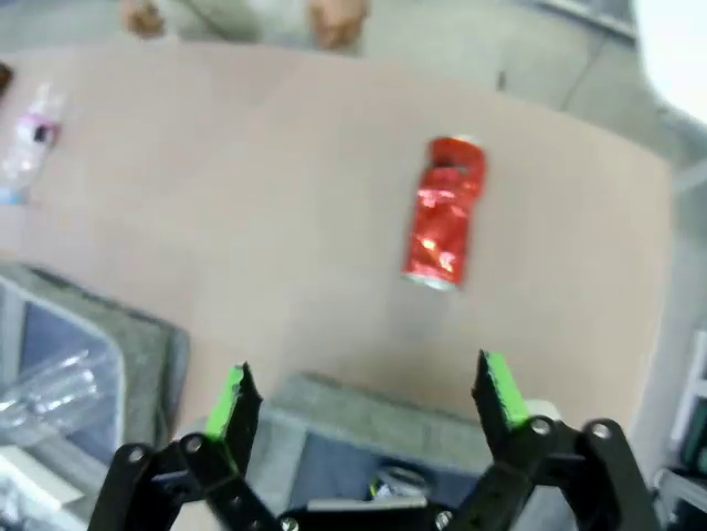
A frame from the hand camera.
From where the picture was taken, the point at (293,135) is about 39.0 cm away.
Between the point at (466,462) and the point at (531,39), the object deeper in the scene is the point at (531,39).
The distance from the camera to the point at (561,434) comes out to 9.4 cm.
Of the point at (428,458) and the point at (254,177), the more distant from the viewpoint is the point at (254,177).
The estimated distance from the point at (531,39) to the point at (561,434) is 162.1 cm.
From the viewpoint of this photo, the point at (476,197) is 33.2 cm away.
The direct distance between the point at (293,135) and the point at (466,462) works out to 33.3 cm.
